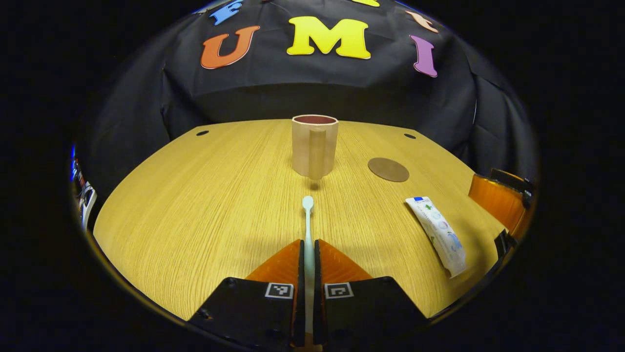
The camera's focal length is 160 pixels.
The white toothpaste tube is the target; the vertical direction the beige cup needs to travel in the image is down.
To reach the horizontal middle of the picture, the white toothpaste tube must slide left.
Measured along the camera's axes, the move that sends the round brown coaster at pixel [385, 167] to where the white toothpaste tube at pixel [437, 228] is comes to 12 mm to the right, 100 mm down and 152 mm back.
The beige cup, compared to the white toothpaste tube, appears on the left side in the image.
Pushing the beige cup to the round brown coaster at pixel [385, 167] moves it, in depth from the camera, farther
